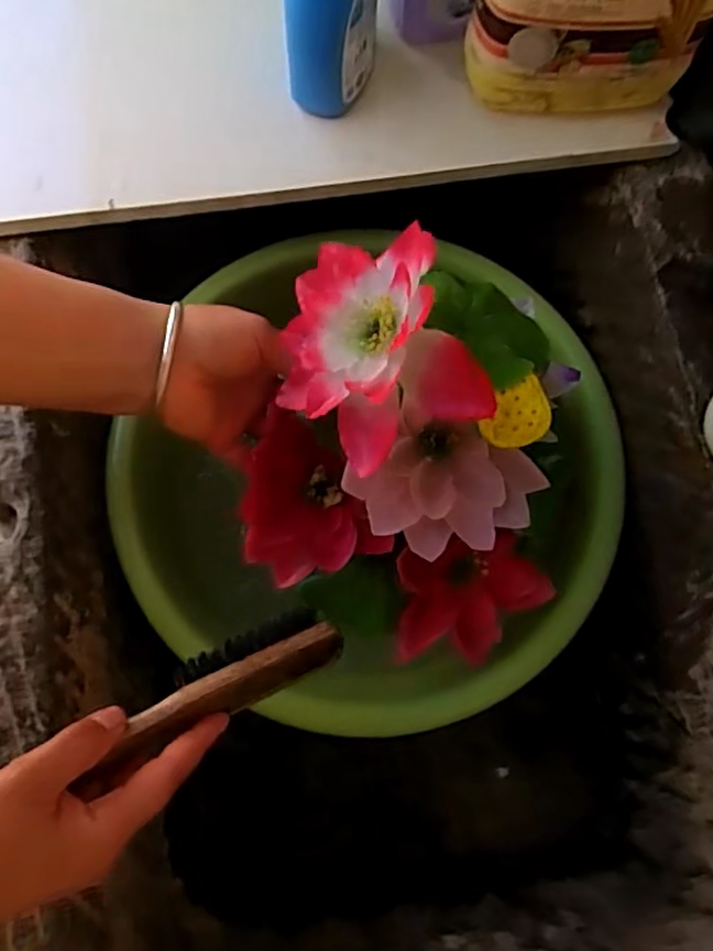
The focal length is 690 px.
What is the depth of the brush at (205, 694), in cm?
37.7
